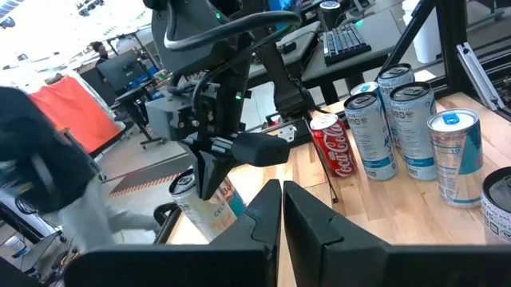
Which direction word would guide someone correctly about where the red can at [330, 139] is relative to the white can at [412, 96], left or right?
Left.

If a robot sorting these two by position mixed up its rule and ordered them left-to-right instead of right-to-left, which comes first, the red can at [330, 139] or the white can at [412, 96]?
The red can.

